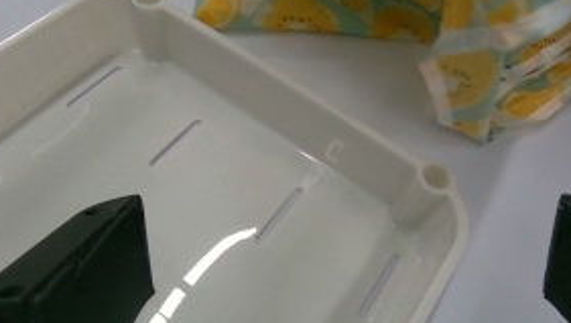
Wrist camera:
[request] Estimate the camera's range to the spot at pixel 287,124. Use a full sentence.
[reply] The range from the camera to the spot at pixel 287,124 is 21.9 centimeters.
[request] Camera-to-spot at pixel 328,299 range? Use a full sentence.
[reply] Seen from the camera, the spot at pixel 328,299 lies at a depth of 18.6 centimeters.
[request] Please report the distance between the lens and the spot at pixel 248,104. Tell me briefly.
[reply] The depth at the spot at pixel 248,104 is 22.8 centimeters.
[request] Need depth of the spot at pixel 230,57 from the camera. Use a full sentence.
[reply] The spot at pixel 230,57 lies at roughly 21.4 centimeters from the camera.
